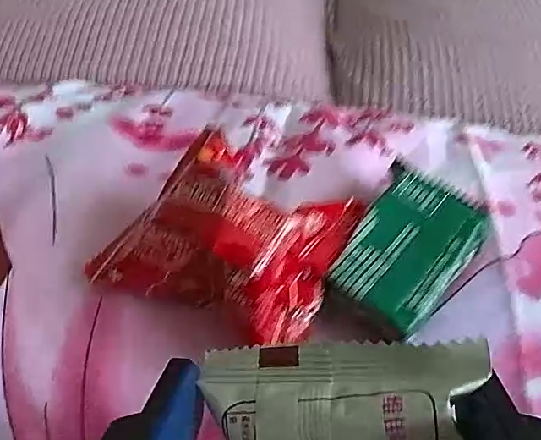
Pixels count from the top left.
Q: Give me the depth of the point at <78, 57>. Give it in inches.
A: That's 12.9 inches.
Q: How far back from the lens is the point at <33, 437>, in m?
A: The point at <33, 437> sits about 0.150 metres away.
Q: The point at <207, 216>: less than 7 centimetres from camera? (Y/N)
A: N
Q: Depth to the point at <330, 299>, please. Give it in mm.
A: I'd say 191 millimetres.
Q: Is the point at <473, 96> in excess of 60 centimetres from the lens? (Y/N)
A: N
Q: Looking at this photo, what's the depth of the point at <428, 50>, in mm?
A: Estimated at 347 millimetres.
